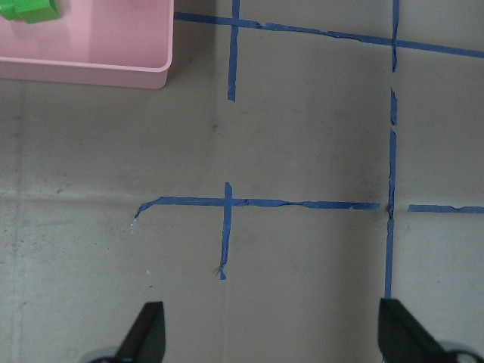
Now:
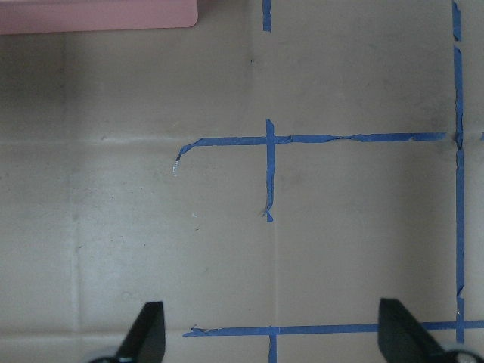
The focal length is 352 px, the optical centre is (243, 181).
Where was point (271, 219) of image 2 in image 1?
[223, 278]
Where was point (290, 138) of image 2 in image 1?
[247, 201]
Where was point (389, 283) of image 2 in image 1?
[326, 337]
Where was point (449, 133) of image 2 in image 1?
[383, 204]
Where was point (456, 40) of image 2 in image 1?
[392, 124]
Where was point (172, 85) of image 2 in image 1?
[135, 143]
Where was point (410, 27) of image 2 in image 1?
[355, 109]
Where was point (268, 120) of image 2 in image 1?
[227, 183]
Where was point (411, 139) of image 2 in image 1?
[351, 208]
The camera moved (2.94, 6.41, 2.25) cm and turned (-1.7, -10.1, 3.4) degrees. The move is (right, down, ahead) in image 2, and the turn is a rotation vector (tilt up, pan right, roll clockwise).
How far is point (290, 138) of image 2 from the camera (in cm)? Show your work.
In image 1: (247, 201)
Lens distortion: small
Without the rotation = (247, 201) rotated by (1.7, 10.1, -3.4) degrees = (311, 189)
Parallax in y = 189 - 138 = 51 px
Pixels from centre = 189 - 181 = 8 px
Depth = (focal length * move down - pixels from centre * move ahead) / parallax = (352 * 6.41 - 8 * 2.25) / 51 = (2256.32 - 18) / 51 = 2238.32 / 51 = 43.9 cm
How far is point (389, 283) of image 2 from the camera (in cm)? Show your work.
In image 1: (326, 337)
Lens distortion: small
Without the rotation = (326, 337) rotated by (1.7, 10.1, -3.4) degrees = (403, 327)
Parallax in y = 327 - 283 = 44 px
Pixels from centre = 327 - 181 = 146 px
Depth = (focal length * move down - pixels from centre * move ahead) / parallax = (352 * 6.41 - 146 * 2.25) / 44 = (2256.32 - 328.5) / 44 = 1927.82 / 44 = 43.8 cm
